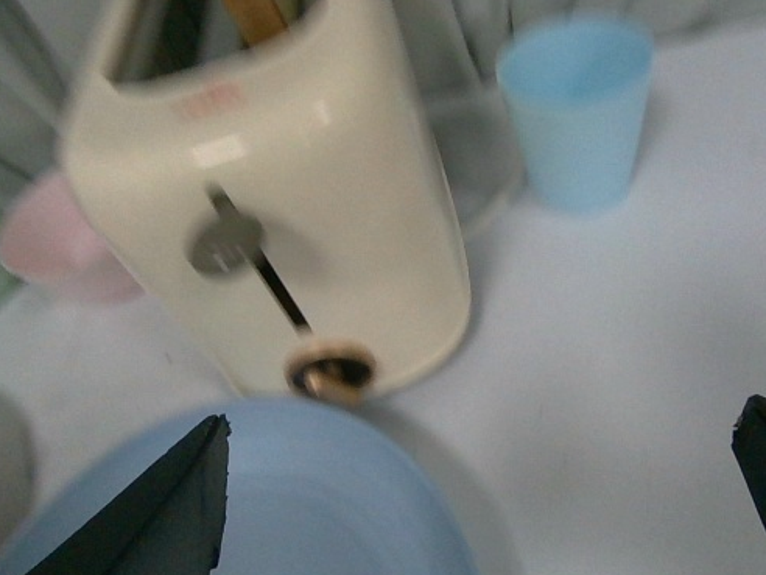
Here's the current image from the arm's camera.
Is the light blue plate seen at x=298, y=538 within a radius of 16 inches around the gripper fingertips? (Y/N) Y.
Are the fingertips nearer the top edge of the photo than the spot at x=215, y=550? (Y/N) Y.
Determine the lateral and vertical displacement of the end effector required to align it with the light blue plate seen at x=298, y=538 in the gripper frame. Left by 2.1 inches / down by 6.2 inches.
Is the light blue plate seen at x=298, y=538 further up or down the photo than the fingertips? Down.
